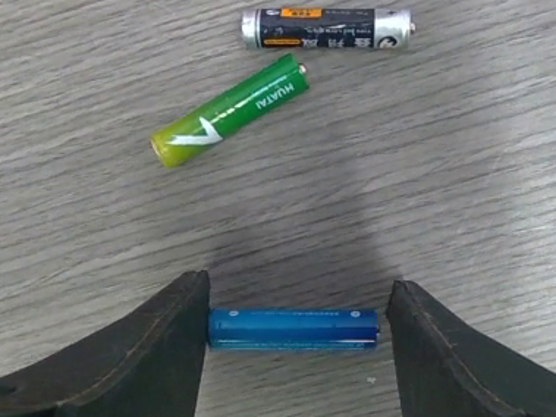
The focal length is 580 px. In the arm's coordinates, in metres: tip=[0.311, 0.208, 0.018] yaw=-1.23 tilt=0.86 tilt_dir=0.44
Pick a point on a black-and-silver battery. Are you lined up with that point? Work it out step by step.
Black-and-silver battery: pixel (326, 27)
Going straight down, the gripper lands at: (300, 291)
Gap right in the picture ≈ 0.007 m
Gap up in the picture ≈ 0.067 m
Picture right, in the arm's axes = (cos(yaw), sin(yaw)) = (cos(-1.23), sin(-1.23)) = (0.334, -0.942)
Picture up, in the arm's axes = (-sin(yaw), cos(yaw)) = (0.942, 0.334)
Move = gap right * picture right + gap up * picture up = 0.007 * (0.334, -0.942) + 0.067 * (0.942, 0.334) = (0.065, 0.016) m
New position = tip + move = (0.311, 0.208) + (0.065, 0.016) = (0.376, 0.224) m
Distance to move = sqrt(0.065^2 + 0.016^2) = 0.067 m
Lined up (within 0.02 m)? 0.067 >= 0.02, so no
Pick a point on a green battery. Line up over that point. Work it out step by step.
Green battery: pixel (229, 116)
Going straight down, the gripper lands at: (300, 291)
Gap right in the picture ≈ -0.017 m
Gap up in the picture ≈ 0.045 m
Picture right, in the arm's axes = (cos(yaw), sin(yaw)) = (cos(-1.23), sin(-1.23)) = (0.334, -0.942)
Picture up, in the arm's axes = (-sin(yaw), cos(yaw)) = (0.942, 0.334)
Move = gap right * picture right + gap up * picture up = -0.017 * (0.334, -0.942) + 0.045 * (0.942, 0.334) = (0.037, 0.031) m
New position = tip + move = (0.311, 0.208) + (0.037, 0.031) = (0.348, 0.239) m
Distance to move = sqrt(0.037^2 + 0.031^2) = 0.048 m
Lined up before the move (within 0.02 m)? 0.048 >= 0.02, so no
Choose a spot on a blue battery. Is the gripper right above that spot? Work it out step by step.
Blue battery: pixel (292, 329)
Going straight down, the gripper lands at: (300, 291)
Gap right in the picture ≈ -0.001 m
Gap up in the picture ≈ -0.008 m
Picture right, in the arm's axes = (cos(yaw), sin(yaw)) = (cos(-1.23), sin(-1.23)) = (0.334, -0.942)
Picture up, in the arm's axes = (-sin(yaw), cos(yaw)) = (0.942, 0.334)
Move = gap right * picture right + gap up * picture up = -0.001 * (0.334, -0.942) + (-0.008) * (0.942, 0.334) = (-0.008, -0.002) m
New position = tip + move = (0.311, 0.208) + (-0.008, -0.002) = (0.303, 0.206) m
Distance to move = sqrt((-0.008)^2 + (-0.002)^2) = 0.008 m
Lined up (within 0.02 m)? 0.008 < 0.02, so yes
